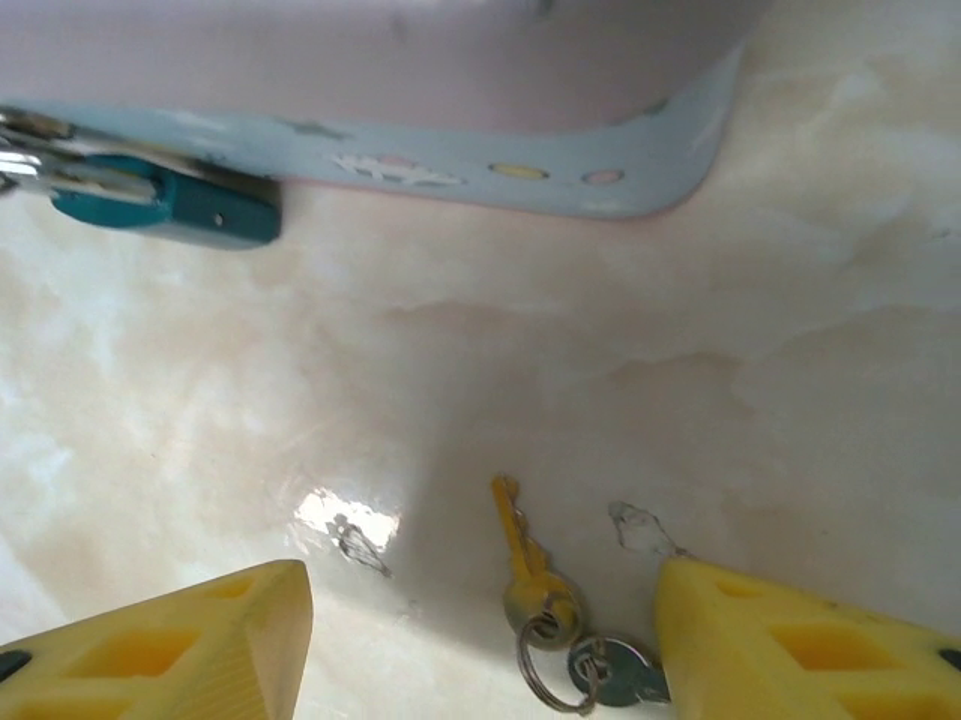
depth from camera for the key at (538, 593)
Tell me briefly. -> 3.9 inches from the camera.
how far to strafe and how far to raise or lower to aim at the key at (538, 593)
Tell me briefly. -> Move 0.4 inches right and 0.2 inches down to align with the key at (538, 593).
